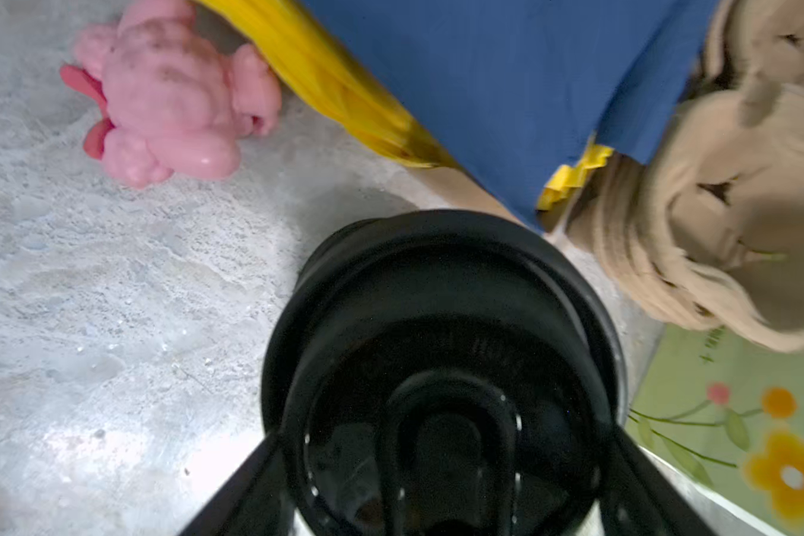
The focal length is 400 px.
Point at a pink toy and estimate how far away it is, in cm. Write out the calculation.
Position in the image: (181, 98)
Edges: (91, 26), (239, 164)
Size in the image = √((239 − 91)² + (164 − 26)²) = 202 px
Real size ≈ 7.1 cm
Depth = focal length × real size ÷ size in the image = 400 × 7.1 ÷ 202 = 14.1 cm
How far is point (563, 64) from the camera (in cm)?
19.3
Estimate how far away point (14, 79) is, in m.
0.151
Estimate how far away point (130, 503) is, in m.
0.168
